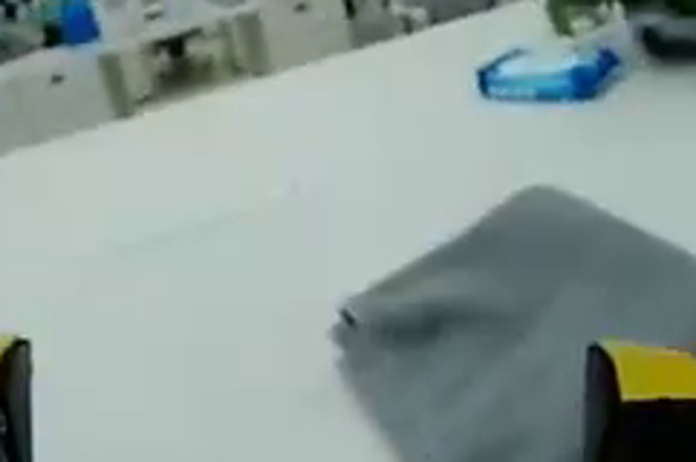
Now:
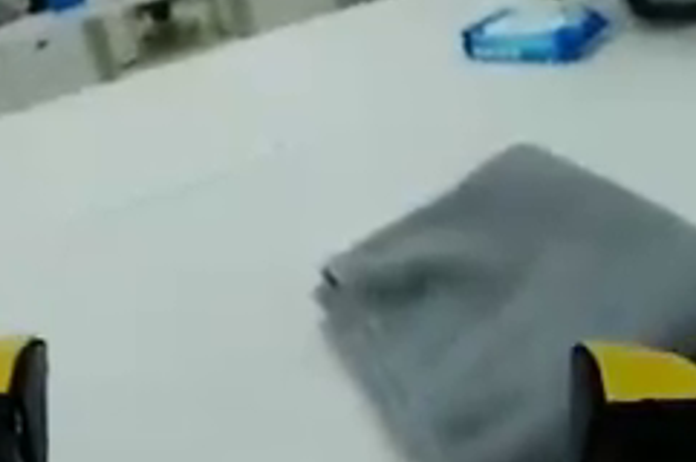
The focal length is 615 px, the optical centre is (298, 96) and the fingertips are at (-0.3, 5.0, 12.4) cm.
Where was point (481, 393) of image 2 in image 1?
[497, 431]
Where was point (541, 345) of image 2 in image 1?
[555, 383]
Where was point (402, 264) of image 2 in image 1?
[418, 304]
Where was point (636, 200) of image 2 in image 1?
[651, 239]
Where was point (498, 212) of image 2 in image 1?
[512, 252]
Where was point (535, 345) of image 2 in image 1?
[550, 383]
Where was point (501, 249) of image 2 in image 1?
[515, 290]
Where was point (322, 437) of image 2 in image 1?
out of view
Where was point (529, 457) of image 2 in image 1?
out of view
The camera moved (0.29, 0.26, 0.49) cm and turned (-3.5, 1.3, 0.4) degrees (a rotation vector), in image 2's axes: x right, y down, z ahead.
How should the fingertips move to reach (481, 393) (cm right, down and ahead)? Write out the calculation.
In image 1: (497, 431)
Lens distortion: too large to triangulate
Estimated depth ≈ 24.7 cm
Right of the camera ≈ 8.3 cm
Down from the camera ≈ 13.5 cm
From the fingertips = (right, down, depth) - fingertips = (8.3, 13.5, 24.7) - (-0.3, 5.0, 12.4) = (8.6, 8.5, 12.3) cm
Between the fingers? no
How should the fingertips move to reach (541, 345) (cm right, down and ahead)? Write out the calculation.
In image 1: (555, 383)
Lens distortion: too large to triangulate
Estimated depth ≈ 25.0 cm
Right of the camera ≈ 11.1 cm
Down from the camera ≈ 11.4 cm
From the fingertips = (right, down, depth) - fingertips = (11.1, 11.4, 25.0) - (-0.3, 5.0, 12.4) = (11.4, 6.4, 12.6) cm
Between the fingers? no
